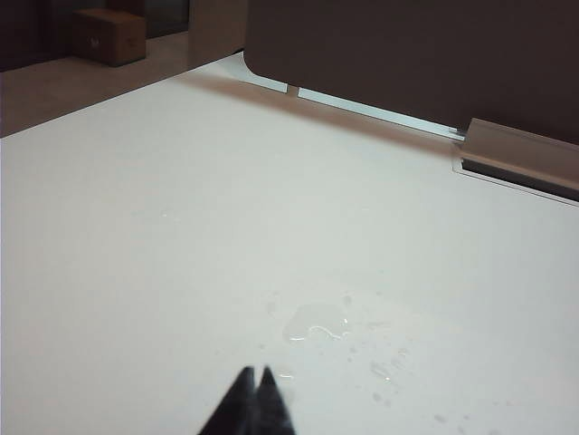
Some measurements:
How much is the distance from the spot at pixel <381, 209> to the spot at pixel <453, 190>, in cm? 14.1 cm
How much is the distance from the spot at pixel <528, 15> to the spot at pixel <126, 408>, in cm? 68.6 cm
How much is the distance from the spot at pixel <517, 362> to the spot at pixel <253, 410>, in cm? 28.8 cm
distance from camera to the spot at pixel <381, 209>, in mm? 473 mm
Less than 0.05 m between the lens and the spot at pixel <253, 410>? no
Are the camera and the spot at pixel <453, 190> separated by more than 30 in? no
